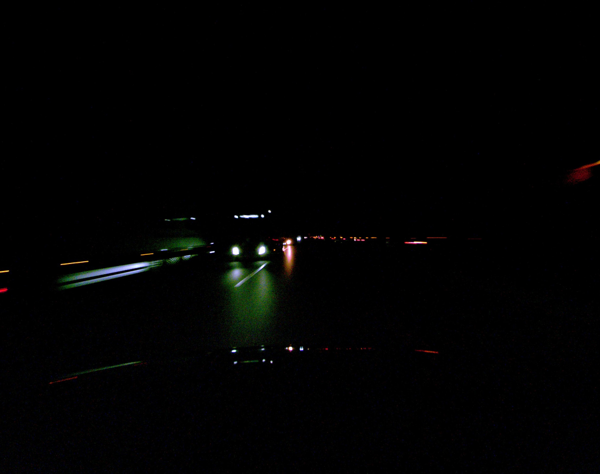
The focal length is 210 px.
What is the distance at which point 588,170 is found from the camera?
22.3 meters

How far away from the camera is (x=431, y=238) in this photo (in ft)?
139

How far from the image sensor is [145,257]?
8.61 metres

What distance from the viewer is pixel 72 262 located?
575 centimetres

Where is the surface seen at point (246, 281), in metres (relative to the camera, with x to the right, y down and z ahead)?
(-2.14, 1.64, 8.22)

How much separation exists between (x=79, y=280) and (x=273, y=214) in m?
14.3

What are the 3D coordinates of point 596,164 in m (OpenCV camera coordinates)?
(27.89, -7.05, 19.92)

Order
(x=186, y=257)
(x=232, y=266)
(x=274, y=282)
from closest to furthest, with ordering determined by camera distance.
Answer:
(x=274, y=282)
(x=186, y=257)
(x=232, y=266)

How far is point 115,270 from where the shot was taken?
861cm

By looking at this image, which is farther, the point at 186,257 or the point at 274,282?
the point at 186,257

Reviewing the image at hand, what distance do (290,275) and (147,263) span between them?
19.3ft

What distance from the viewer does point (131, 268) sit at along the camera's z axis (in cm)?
783

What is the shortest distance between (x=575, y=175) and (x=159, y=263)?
134 feet

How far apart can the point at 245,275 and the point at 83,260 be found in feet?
17.3

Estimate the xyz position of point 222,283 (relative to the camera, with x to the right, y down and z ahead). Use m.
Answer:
(-3.00, 1.68, 8.04)

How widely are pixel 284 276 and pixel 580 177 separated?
33.6 meters

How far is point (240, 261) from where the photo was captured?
1531cm

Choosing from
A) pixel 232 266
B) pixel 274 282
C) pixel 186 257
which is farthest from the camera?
pixel 232 266

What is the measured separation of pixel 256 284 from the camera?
762 cm

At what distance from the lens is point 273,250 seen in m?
17.8

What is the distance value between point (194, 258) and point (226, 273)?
11.2 ft

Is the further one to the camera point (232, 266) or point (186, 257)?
point (232, 266)

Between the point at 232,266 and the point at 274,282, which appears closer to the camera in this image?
the point at 274,282
